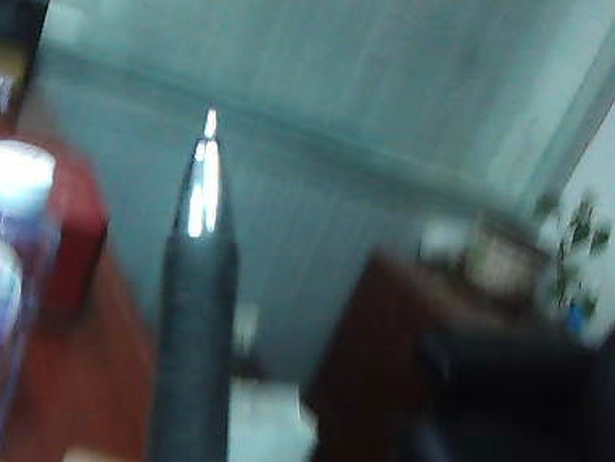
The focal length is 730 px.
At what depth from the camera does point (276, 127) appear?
1489 mm

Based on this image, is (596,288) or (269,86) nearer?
(269,86)

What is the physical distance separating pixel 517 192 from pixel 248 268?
2.412 feet

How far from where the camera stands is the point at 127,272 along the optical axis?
145.5 centimetres

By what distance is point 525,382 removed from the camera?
1.33 meters

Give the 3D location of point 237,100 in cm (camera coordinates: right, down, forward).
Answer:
(-14.0, -26.0, 146.1)

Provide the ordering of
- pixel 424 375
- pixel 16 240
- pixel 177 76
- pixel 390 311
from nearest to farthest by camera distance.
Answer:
pixel 16 240, pixel 424 375, pixel 177 76, pixel 390 311

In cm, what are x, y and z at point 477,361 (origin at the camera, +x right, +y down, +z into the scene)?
(28.1, 21.7, 124.0)

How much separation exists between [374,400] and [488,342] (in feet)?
1.22

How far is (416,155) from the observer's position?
1717mm

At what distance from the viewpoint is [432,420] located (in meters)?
1.23

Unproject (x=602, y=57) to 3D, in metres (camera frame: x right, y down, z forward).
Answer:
(0.686, -0.405, 1.804)

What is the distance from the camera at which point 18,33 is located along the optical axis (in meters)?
1.12

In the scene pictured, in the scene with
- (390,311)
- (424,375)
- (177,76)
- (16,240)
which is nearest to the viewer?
(16,240)

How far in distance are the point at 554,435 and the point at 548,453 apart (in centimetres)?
11.2

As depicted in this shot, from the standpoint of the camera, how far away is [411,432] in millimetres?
1208

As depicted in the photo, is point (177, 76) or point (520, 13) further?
point (520, 13)

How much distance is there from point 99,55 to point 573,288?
1.13 meters

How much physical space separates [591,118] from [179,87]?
39.36 inches

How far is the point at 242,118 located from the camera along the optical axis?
1447mm

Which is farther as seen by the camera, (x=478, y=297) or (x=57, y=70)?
(x=478, y=297)

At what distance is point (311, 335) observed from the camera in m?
1.73

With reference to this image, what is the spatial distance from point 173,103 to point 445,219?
73.6cm
